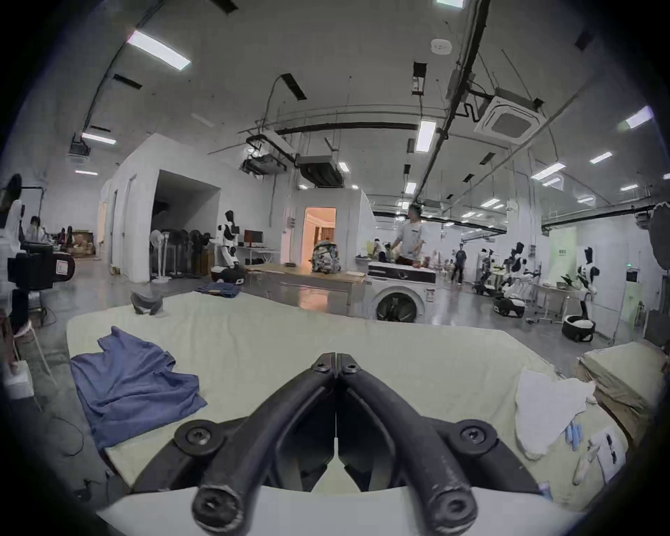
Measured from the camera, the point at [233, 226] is three hundred seventy-one centimetres away.
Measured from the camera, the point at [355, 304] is one hundred sixty-one centimetres away.
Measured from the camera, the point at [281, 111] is four hundred eighty-six centimetres away.
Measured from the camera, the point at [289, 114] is four hundred ninety-eight centimetres away.
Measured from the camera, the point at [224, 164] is four hundred fifty-two centimetres away.
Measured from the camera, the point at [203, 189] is four hundred forty-six centimetres away.
